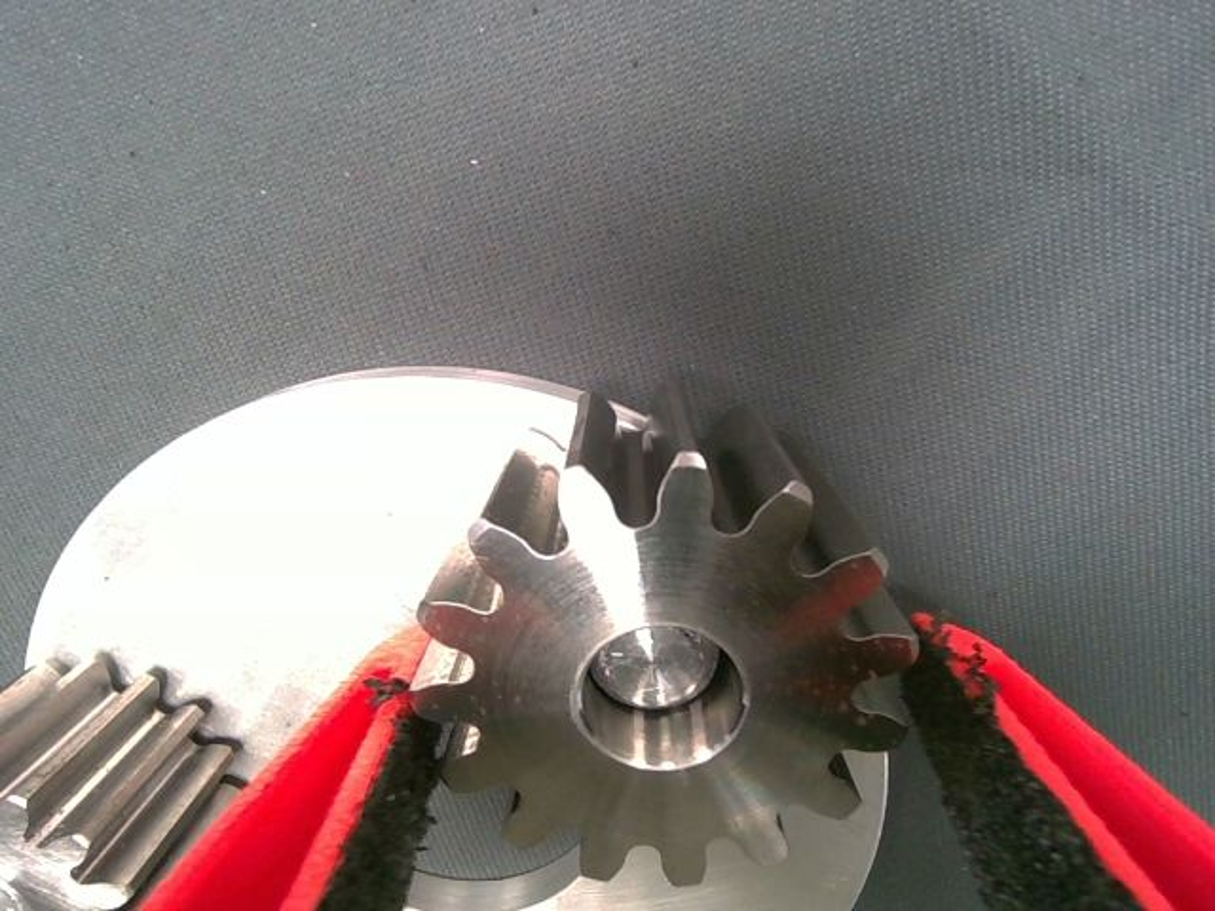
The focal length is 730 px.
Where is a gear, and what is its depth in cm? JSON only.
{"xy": [707, 570], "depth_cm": 7.0}
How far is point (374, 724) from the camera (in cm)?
7.2
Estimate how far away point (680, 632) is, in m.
0.075
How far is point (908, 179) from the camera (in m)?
0.094
